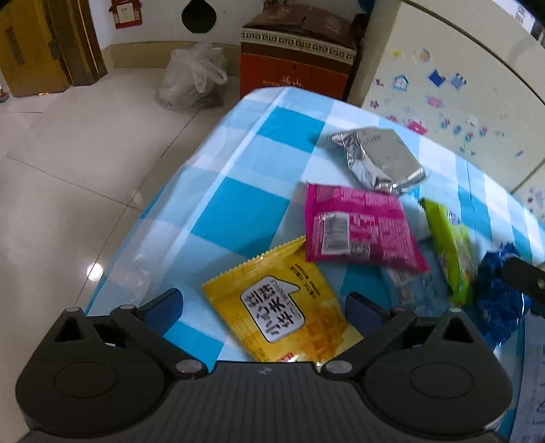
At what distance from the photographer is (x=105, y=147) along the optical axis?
558mm

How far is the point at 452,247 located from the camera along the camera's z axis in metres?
0.139

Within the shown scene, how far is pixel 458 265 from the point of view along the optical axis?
0.132 metres

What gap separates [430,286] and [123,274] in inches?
8.23

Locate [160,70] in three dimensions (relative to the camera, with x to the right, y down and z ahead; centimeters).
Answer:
(-38.2, -59.9, 73.0)

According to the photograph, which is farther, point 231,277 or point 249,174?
point 249,174

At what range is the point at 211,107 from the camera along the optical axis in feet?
2.069

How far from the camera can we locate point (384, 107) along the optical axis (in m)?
0.237

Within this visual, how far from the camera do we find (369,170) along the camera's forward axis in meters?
0.183

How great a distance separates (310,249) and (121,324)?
0.371 ft

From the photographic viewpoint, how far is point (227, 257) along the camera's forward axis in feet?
0.534

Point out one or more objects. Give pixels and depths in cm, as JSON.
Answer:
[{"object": "pink packet", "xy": [354, 228], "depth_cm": 15.6}, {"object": "checked table", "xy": [235, 208], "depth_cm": 18.0}, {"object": "yellow packet", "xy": [279, 314], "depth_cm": 14.0}]

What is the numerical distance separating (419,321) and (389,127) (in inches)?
9.12

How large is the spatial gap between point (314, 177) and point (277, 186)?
3.3 centimetres

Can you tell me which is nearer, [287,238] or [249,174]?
[287,238]

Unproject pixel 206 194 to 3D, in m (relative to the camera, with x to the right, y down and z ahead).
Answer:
(-0.043, -0.030, 0.184)

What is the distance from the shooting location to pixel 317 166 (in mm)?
204
